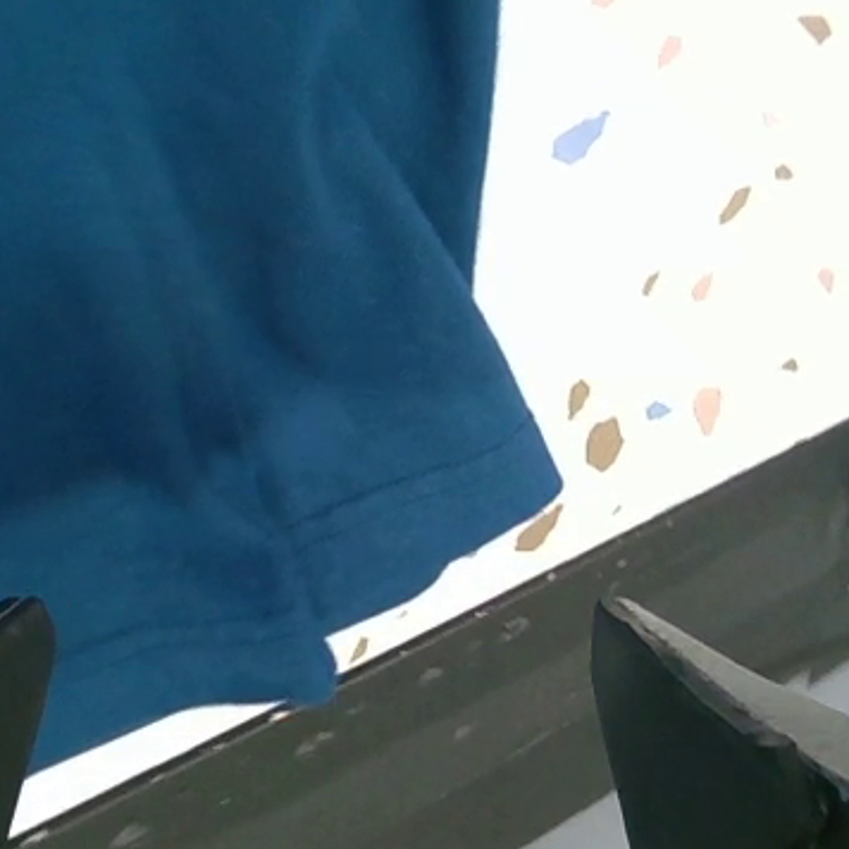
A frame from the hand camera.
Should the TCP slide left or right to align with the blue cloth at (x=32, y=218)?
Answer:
Left.
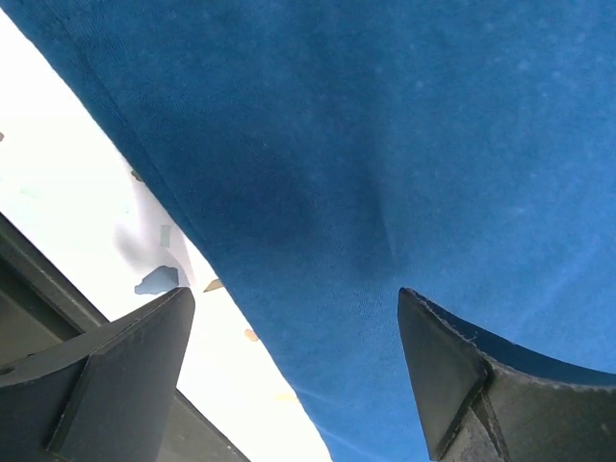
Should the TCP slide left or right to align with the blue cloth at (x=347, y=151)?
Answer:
Right.
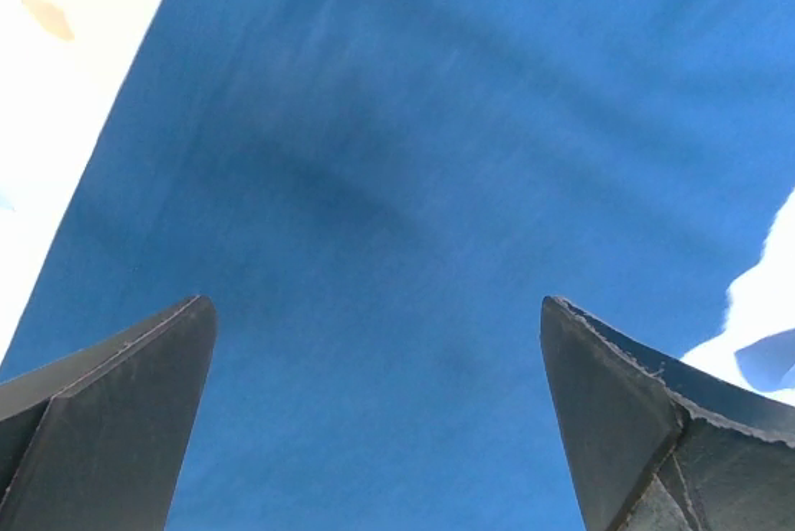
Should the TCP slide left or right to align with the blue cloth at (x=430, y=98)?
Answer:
Right.
